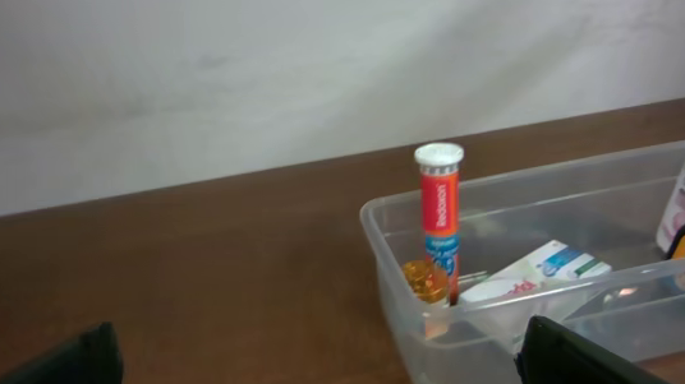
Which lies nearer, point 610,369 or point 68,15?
point 610,369

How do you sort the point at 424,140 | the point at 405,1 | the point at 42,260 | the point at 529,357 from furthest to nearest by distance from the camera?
the point at 424,140 → the point at 405,1 → the point at 42,260 → the point at 529,357

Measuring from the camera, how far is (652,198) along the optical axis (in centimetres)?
39.0

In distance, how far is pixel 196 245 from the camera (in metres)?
0.473

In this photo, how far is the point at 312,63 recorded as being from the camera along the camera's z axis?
0.582 m

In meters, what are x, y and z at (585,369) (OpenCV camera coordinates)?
(0.043, 0.031, 0.074)

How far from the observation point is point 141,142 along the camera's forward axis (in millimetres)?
585

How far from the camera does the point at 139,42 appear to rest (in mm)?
526

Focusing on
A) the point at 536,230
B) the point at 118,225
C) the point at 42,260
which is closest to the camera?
the point at 536,230

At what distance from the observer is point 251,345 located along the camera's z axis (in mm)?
336

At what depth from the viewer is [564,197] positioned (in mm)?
373

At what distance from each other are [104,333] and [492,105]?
67.2 centimetres

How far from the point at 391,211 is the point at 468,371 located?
0.130 metres

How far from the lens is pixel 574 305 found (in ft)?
0.809

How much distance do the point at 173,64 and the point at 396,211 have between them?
38.9 centimetres

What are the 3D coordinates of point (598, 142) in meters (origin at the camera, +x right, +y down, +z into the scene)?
(0.366, -0.071, 0.606)

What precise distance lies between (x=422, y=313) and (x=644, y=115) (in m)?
0.652

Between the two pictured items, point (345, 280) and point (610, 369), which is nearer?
point (610, 369)

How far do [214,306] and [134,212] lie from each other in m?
0.257

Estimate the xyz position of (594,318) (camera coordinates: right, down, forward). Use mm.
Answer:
(155, 78, 259)

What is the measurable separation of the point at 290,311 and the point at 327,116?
34.0cm

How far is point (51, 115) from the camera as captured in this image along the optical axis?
1.782ft
